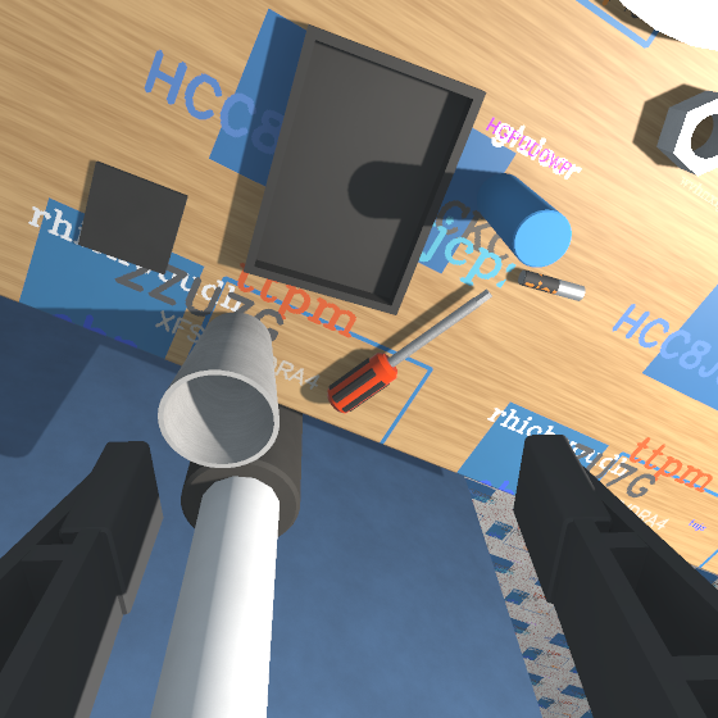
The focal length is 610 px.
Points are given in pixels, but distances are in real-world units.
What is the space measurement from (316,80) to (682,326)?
30.0 cm

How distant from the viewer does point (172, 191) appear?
14.13 inches

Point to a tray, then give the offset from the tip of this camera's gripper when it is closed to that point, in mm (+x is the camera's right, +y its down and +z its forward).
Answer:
(359, 172), offset (4, -133, 244)

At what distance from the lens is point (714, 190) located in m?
0.383

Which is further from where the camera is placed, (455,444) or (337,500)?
(337,500)

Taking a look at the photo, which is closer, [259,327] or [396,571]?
[259,327]

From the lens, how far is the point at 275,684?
2.122 ft

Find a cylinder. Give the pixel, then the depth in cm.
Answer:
[523, 221], 30.2 cm

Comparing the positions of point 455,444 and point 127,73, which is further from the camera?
point 455,444

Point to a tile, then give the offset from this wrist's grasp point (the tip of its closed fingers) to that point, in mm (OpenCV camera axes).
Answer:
(131, 218), offset (-133, -107, 248)

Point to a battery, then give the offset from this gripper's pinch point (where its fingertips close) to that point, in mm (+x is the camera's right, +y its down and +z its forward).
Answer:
[551,285], offset (130, -71, 281)

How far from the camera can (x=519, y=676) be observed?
32.70 inches

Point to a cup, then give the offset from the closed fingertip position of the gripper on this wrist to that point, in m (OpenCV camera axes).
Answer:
[223, 404], offset (-0.083, 0.006, 0.274)

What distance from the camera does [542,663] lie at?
6.658 feet

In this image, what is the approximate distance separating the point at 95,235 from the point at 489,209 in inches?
9.26

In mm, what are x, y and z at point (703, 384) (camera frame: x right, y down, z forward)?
(258, 19, 457)

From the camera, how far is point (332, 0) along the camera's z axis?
319 millimetres

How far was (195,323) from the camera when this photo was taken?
40.6cm

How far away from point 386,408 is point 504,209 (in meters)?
0.179

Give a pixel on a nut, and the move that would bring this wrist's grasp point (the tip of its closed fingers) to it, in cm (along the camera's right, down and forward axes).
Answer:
(682,128), offset (18.6, -15.3, 22.6)

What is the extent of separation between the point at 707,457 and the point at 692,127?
0.901 feet

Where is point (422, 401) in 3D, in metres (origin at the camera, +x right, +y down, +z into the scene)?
(0.047, 0.032, 0.449)

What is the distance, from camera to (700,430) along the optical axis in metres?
0.479
